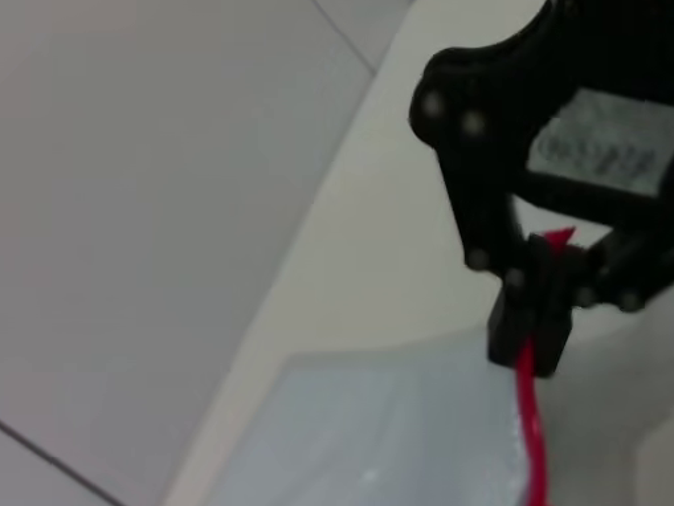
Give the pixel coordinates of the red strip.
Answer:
(531,440)

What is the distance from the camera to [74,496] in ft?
1.377

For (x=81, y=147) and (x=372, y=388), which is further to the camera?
(x=81, y=147)

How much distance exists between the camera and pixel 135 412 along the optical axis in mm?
454

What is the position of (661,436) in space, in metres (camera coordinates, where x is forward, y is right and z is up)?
(0.238, 0.093, -0.053)

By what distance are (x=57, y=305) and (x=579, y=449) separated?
292mm

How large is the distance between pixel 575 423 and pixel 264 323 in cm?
27.0

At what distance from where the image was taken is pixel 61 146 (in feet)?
1.498

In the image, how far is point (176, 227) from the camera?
0.501m

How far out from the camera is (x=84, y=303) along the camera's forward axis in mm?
447

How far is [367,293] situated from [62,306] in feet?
0.549

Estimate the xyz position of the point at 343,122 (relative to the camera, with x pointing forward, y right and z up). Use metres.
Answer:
(0.631, 0.005, 0.102)

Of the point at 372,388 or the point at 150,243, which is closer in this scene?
the point at 372,388

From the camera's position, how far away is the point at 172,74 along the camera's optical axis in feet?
1.715

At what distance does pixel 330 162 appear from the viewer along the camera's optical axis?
610mm

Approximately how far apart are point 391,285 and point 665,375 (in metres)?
0.184

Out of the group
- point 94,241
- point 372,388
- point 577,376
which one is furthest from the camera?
point 94,241

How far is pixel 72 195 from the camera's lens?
45.5 centimetres
